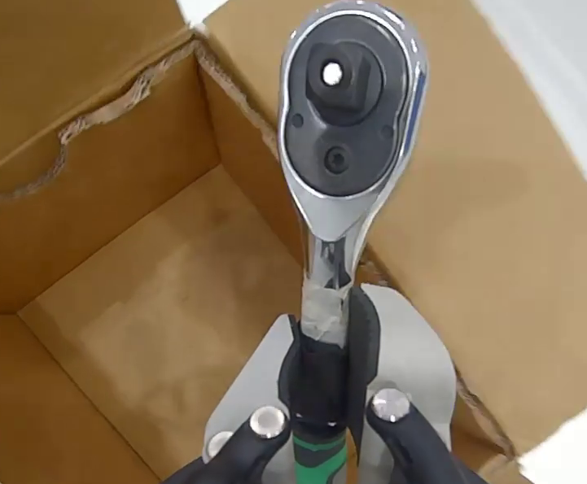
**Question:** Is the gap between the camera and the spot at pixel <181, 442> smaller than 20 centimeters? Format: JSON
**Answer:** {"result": false}

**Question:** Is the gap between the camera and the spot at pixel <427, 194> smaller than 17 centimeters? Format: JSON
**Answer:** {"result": false}

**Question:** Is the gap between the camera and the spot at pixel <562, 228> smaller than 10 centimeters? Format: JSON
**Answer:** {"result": false}

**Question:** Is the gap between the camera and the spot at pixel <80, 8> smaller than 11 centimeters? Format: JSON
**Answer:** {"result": false}

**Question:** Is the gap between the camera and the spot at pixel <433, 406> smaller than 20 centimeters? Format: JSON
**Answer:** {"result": true}

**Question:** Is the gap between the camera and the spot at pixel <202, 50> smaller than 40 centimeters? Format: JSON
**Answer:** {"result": true}

